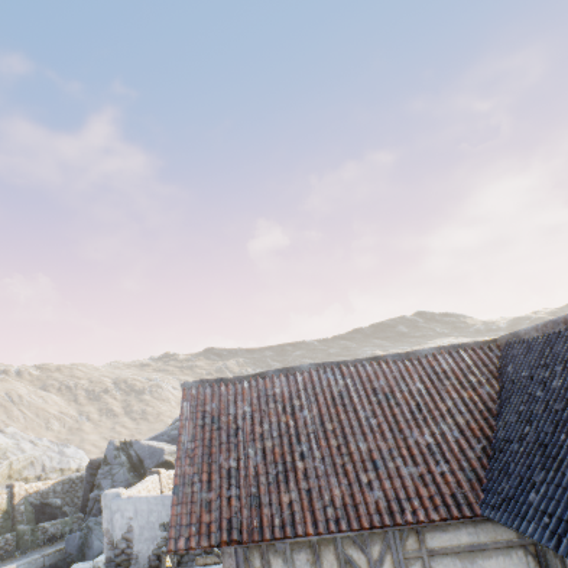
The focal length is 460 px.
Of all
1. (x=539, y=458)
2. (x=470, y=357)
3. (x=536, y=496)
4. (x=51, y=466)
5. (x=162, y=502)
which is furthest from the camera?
(x=51, y=466)

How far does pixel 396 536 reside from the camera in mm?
8025

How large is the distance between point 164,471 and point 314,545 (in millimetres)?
14474

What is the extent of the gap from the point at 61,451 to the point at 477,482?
33336mm

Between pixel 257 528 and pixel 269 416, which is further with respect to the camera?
pixel 269 416

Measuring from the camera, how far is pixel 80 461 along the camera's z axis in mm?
31703

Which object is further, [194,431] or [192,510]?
[194,431]

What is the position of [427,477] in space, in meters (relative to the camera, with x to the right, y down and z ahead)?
(2.52, 3.57, 8.68)

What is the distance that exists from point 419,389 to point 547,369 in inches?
100

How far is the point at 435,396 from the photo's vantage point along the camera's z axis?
10473 millimetres

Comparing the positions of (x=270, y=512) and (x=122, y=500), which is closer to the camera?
(x=270, y=512)

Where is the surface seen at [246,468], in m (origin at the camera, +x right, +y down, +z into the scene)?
(-0.81, 3.77, 9.13)

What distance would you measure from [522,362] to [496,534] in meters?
3.51

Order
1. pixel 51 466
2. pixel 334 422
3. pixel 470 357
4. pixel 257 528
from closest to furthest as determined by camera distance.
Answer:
pixel 257 528 < pixel 334 422 < pixel 470 357 < pixel 51 466

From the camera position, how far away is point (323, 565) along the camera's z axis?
25.9 feet

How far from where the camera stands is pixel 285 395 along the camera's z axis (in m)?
10.8

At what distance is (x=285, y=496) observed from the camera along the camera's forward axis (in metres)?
8.52

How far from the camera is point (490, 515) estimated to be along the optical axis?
7.69 m

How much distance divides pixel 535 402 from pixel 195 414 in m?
6.76

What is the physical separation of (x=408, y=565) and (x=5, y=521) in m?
22.4

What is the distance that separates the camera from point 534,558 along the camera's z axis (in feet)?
26.4

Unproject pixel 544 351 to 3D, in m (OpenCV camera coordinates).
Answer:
(4.83, 1.36, 9.47)

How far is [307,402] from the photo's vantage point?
418 inches
